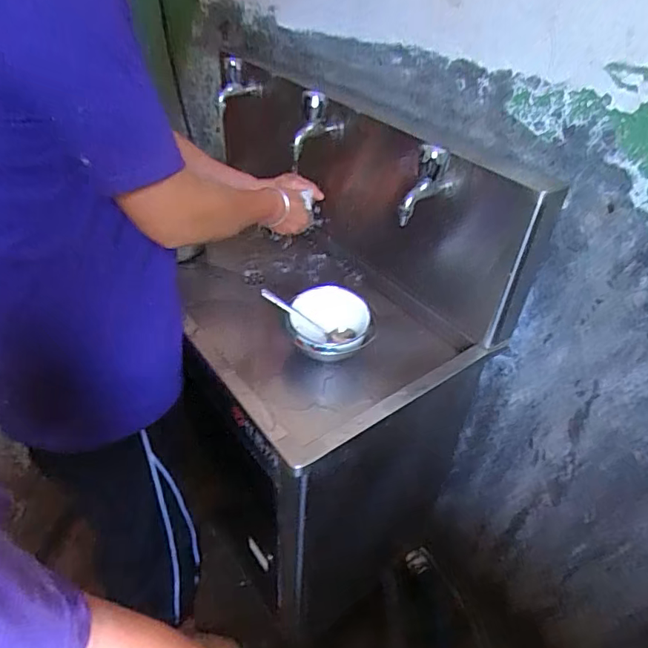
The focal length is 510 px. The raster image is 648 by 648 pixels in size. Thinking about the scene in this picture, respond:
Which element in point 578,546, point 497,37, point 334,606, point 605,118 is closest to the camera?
point 605,118

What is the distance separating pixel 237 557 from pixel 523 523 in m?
0.728

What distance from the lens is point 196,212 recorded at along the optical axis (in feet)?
2.002

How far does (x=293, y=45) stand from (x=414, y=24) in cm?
29.8

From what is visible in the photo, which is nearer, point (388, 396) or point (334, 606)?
point (388, 396)

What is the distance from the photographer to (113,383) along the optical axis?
80.5 centimetres

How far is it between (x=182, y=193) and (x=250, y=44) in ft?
2.742

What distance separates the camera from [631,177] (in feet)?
1.979

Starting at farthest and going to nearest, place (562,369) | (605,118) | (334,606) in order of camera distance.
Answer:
(334,606), (562,369), (605,118)

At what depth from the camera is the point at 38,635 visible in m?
0.255

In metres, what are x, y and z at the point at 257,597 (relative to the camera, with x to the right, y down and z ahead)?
(-0.167, 0.690, 1.277)

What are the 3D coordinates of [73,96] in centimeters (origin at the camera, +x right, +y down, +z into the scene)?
(-26.8, -24.3, 54.1)

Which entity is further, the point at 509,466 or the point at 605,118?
the point at 509,466

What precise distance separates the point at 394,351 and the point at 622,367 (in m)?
0.321

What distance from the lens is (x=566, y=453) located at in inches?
33.72

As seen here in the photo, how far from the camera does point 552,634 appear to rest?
1048 millimetres

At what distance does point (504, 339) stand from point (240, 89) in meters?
0.758

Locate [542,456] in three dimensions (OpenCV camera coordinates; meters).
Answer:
(0.387, 0.235, 0.899)

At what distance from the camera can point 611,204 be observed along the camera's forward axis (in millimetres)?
631

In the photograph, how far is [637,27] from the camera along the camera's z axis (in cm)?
53.5

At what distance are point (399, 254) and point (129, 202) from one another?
528 mm

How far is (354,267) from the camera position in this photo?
96.9cm

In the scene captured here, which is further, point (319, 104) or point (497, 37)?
point (319, 104)
